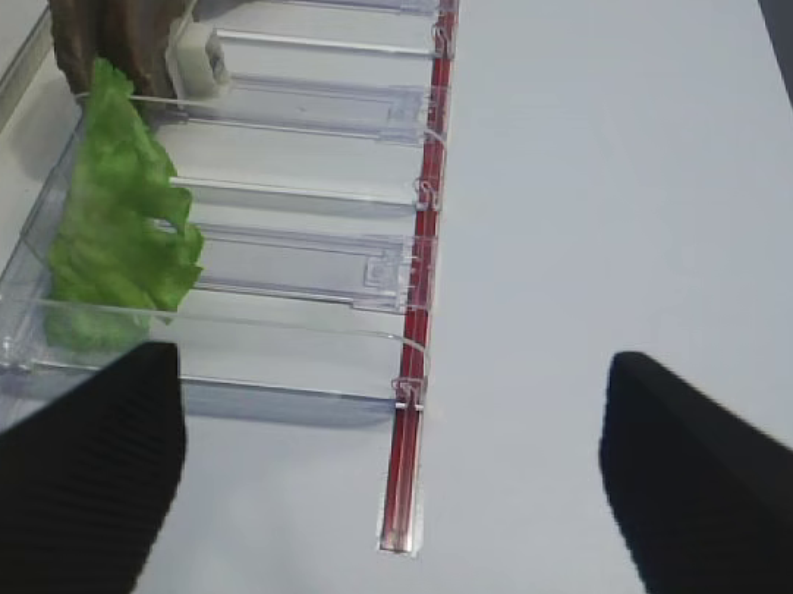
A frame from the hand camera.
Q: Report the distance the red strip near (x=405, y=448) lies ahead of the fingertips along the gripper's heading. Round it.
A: Looks like 5 in.
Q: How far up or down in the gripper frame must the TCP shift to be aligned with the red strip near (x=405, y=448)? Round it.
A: Go 5 in down.
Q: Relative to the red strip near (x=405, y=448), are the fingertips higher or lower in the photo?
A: In the photo, the fingertips appear higher than the red strip near (x=405, y=448).
